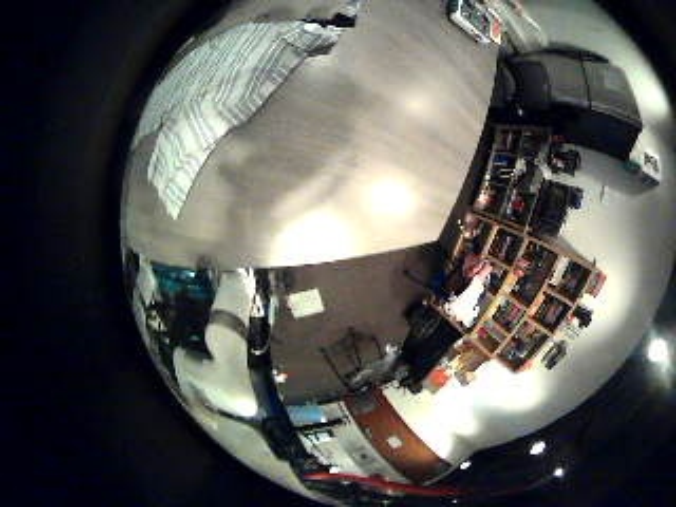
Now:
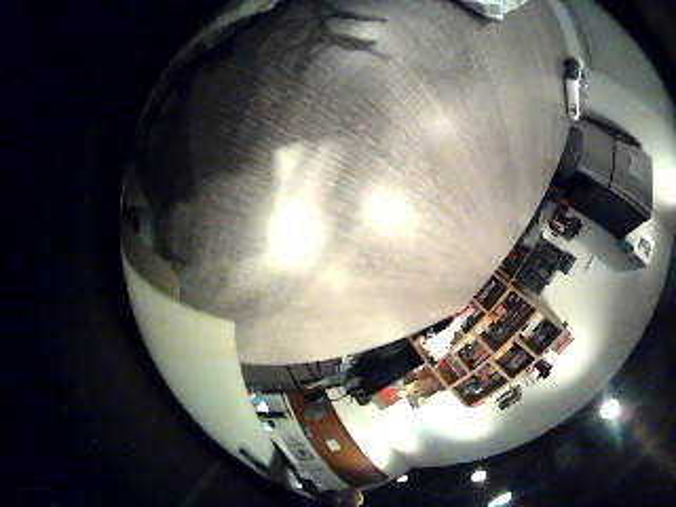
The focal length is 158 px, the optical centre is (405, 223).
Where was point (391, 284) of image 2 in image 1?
[314, 182]
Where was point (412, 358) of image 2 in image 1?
[451, 333]
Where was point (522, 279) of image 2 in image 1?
[536, 226]
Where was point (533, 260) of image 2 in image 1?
[541, 204]
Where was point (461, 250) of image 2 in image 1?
[365, 160]
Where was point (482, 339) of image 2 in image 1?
[513, 297]
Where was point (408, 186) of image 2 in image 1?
[298, 128]
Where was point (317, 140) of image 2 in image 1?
[263, 125]
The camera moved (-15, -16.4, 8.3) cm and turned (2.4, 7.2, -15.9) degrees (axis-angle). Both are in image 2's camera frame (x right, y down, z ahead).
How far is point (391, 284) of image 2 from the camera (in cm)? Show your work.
Same point in image 1: (314, 182)
Lens distortion: too large to triangulate
Estimated depth: about 14.7 cm
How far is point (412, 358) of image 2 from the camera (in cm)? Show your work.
Same point in image 1: (451, 333)
Lens distortion: too large to triangulate
Estimated depth: about 176.3 cm
